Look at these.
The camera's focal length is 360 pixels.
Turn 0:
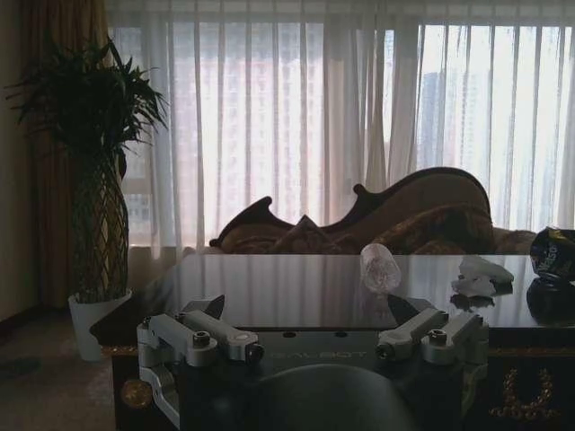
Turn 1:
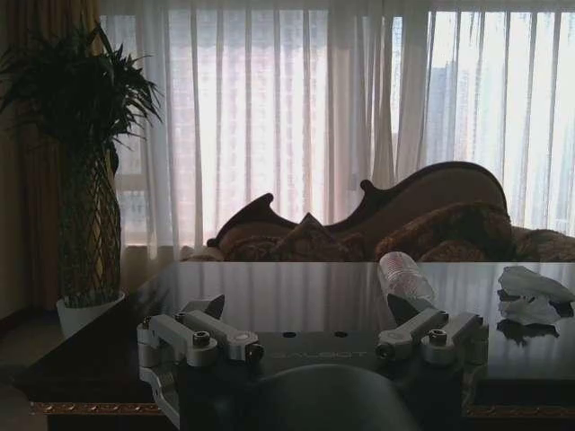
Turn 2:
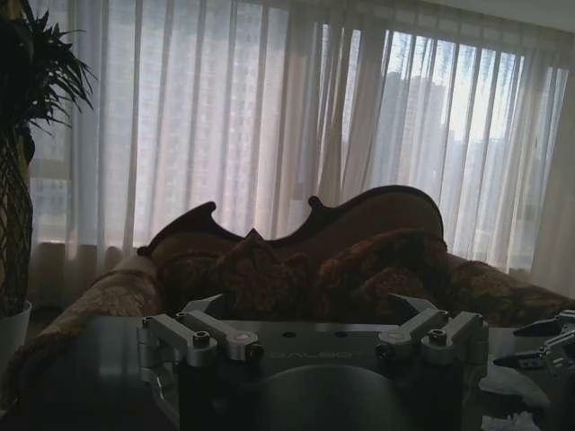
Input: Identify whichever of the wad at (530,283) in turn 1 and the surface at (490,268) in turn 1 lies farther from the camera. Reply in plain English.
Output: Comparing the wad at (530,283) in turn 1 with the surface at (490,268) in turn 1, the object at greater depth is the surface at (490,268) in turn 1.
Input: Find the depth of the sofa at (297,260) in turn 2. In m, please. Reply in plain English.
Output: The camera depth at the sofa at (297,260) in turn 2 is 1.78 m.
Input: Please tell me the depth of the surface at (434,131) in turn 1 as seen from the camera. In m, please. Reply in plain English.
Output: The distance between the lens and the surface at (434,131) in turn 1 is 2.61 m.
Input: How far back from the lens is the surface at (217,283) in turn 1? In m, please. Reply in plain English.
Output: The z-distance from the camera to the surface at (217,283) in turn 1 is 0.62 m.
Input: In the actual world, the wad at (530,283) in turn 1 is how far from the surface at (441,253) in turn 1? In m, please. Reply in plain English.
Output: The straight-line distance between the wad at (530,283) in turn 1 and the surface at (441,253) in turn 1 is 1.14 m.
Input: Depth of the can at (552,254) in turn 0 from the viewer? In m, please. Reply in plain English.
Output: The camera sees the can at (552,254) in turn 0 at a depth of 0.68 m.
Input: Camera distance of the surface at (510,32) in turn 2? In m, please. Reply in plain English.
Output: From where the picture was taken, the surface at (510,32) in turn 2 is about 2.71 m away.
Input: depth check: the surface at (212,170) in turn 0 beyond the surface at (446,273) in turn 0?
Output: yep
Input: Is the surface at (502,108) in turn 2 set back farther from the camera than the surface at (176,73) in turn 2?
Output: yep
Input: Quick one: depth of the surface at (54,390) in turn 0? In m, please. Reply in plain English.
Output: The camera sees the surface at (54,390) in turn 0 at a depth of 1.70 m.
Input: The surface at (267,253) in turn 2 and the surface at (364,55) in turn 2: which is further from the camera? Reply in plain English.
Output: Between the surface at (267,253) in turn 2 and the surface at (364,55) in turn 2, the more distant from the lens is the surface at (364,55) in turn 2.
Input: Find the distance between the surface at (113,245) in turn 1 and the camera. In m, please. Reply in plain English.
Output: The surface at (113,245) in turn 1 sits 1.92 m from the camera.
